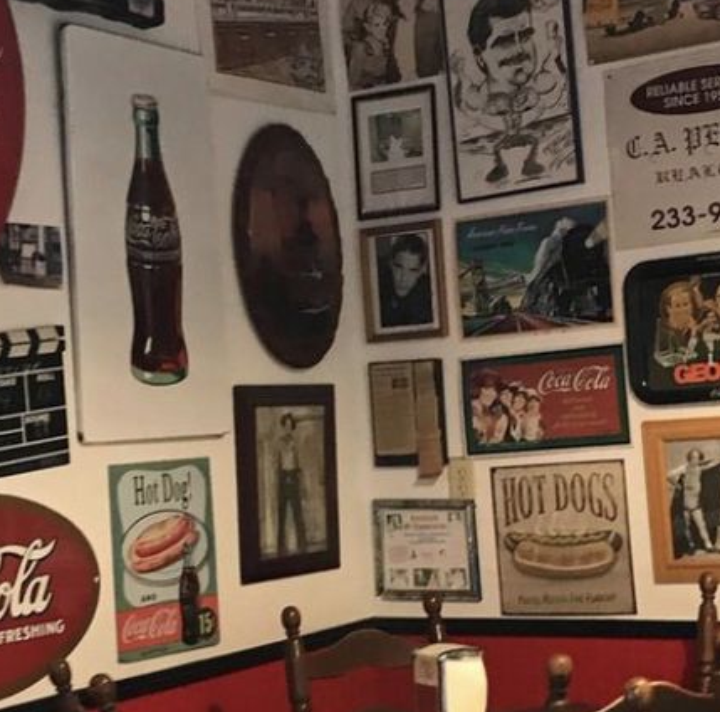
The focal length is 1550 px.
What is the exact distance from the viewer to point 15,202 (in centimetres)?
308

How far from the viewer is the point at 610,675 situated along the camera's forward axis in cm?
360

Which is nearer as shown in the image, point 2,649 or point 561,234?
point 2,649

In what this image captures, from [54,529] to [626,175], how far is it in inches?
59.8

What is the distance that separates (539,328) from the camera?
146 inches

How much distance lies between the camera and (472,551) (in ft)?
12.5

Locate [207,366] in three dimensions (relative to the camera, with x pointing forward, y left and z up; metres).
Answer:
(3.50, 0.34, -0.02)

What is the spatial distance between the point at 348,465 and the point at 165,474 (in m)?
0.69

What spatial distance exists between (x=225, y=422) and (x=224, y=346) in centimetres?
17

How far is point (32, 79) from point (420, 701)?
147 centimetres

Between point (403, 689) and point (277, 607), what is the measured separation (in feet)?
1.51

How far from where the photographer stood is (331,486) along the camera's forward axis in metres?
3.87

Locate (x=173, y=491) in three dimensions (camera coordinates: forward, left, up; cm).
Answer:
(341, 41, -29)

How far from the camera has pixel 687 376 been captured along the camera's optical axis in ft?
11.5

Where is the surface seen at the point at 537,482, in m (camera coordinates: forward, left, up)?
(3.72, -0.43, -0.30)

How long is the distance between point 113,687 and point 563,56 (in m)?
1.82

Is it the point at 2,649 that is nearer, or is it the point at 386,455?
the point at 2,649

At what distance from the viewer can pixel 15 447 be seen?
9.95ft

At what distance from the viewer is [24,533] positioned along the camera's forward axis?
9.96 feet

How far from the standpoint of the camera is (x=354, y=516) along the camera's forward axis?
12.9 ft
